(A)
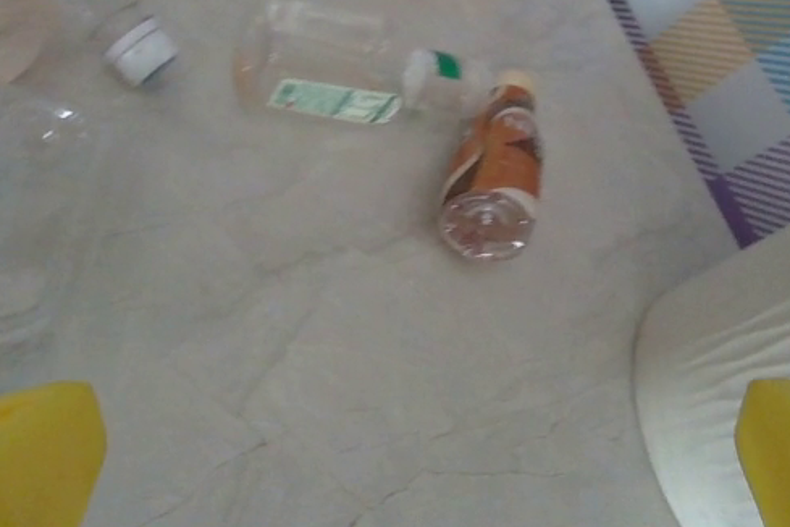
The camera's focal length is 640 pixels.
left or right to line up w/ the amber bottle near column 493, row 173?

Pretty sure it's right.

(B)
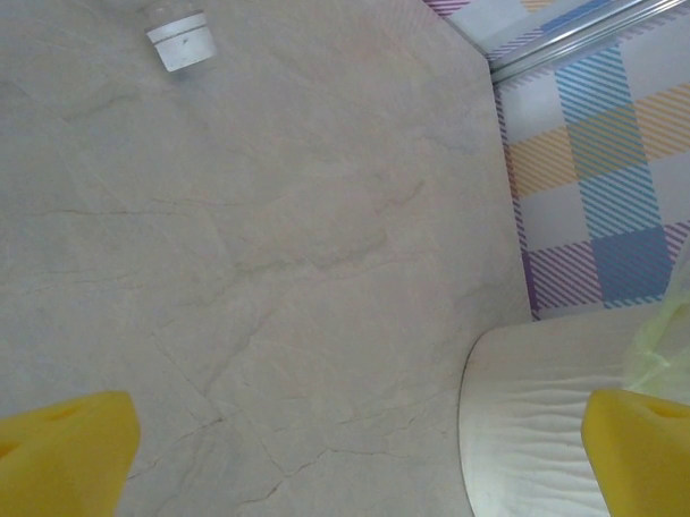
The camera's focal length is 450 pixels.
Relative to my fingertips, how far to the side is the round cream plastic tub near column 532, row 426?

Close to 5.6 in right.

